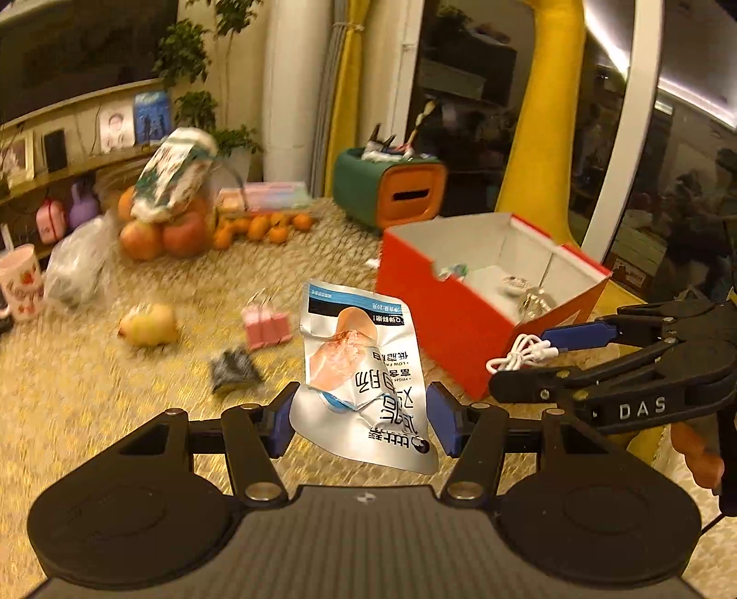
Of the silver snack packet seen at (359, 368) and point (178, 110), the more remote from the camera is point (178, 110).
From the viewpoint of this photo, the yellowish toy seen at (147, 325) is 0.331 meters away.
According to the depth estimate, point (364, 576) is 0.039 meters from the camera.
